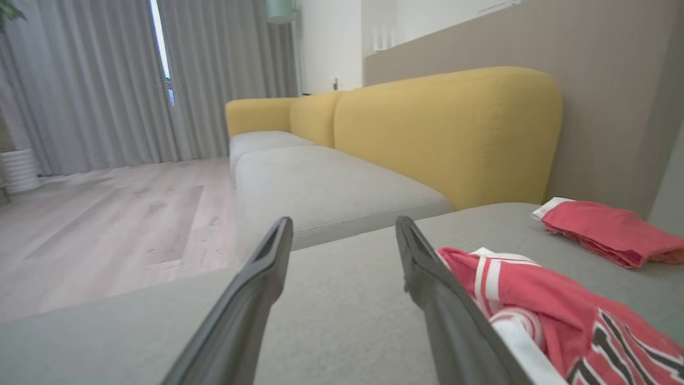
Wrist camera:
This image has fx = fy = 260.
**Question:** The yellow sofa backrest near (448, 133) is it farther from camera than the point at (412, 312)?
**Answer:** Yes

